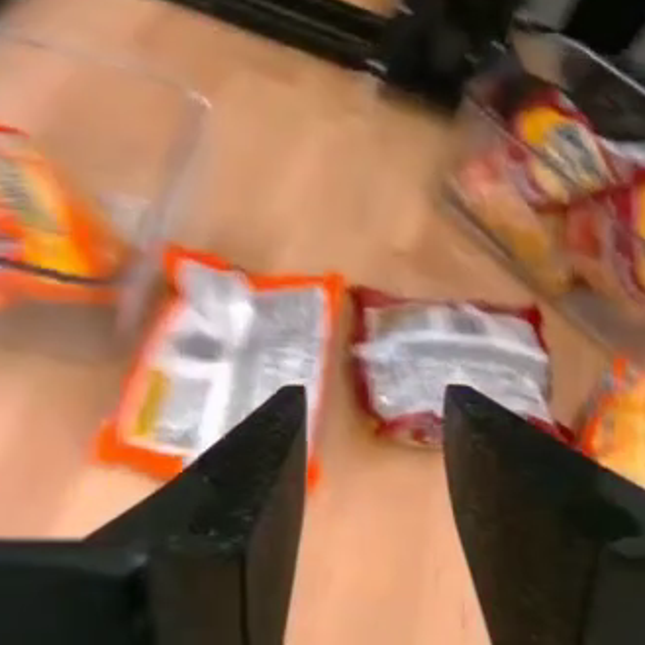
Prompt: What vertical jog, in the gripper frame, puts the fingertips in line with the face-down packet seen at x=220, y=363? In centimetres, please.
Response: 9.7 centimetres down

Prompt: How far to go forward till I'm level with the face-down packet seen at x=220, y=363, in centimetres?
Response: 22.0 centimetres

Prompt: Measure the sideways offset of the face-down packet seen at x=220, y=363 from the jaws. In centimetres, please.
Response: 6.2 centimetres left

